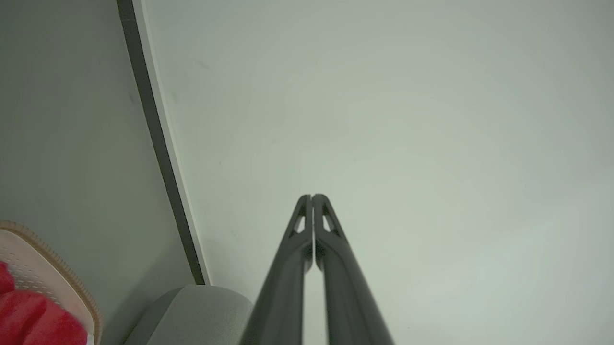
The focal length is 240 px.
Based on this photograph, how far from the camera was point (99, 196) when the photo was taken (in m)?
0.524

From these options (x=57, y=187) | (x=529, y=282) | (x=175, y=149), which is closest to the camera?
(x=57, y=187)

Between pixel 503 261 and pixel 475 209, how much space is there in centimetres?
29.2

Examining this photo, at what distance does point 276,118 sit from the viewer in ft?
2.127

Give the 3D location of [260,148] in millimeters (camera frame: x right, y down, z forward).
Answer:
(-139, -105, 691)

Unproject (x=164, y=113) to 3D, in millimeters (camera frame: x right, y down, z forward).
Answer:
(-404, -198, 648)

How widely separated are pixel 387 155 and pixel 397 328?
83.2 cm

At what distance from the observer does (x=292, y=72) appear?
1.947 ft

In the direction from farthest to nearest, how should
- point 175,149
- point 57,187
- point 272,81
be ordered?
point 175,149 > point 272,81 > point 57,187

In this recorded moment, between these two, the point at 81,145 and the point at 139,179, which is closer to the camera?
the point at 81,145

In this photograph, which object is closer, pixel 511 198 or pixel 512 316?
pixel 511 198

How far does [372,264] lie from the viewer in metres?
0.881

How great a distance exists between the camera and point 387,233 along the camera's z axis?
81.1 cm

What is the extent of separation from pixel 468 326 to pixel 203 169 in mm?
1302

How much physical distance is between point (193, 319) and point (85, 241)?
0.324m

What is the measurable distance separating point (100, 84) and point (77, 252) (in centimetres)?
38.1

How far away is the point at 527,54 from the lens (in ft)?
1.782

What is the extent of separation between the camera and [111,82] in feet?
1.772

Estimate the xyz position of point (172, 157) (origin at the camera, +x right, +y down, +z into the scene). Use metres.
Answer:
(-0.411, -0.079, 0.702)

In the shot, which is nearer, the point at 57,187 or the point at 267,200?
the point at 57,187

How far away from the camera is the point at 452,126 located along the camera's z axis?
0.636 metres

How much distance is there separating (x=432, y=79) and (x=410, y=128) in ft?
0.427

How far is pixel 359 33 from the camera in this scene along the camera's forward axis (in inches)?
21.64
